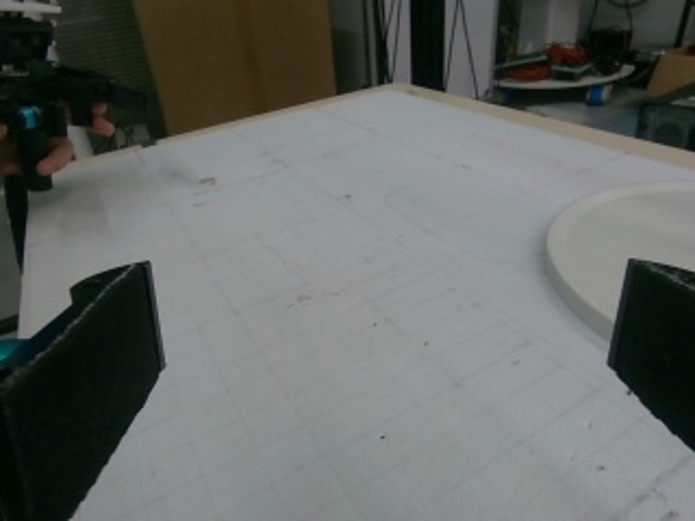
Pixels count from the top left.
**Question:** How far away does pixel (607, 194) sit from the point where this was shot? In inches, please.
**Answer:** ~13.4 in.

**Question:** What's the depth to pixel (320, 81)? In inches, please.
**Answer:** ~79.4 in.

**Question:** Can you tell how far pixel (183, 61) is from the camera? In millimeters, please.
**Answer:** ~1769 mm.

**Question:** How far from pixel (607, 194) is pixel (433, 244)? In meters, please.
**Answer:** ~0.131 m.

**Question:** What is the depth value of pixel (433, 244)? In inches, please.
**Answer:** ~12.9 in.

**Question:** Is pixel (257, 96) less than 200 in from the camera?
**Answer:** Yep.

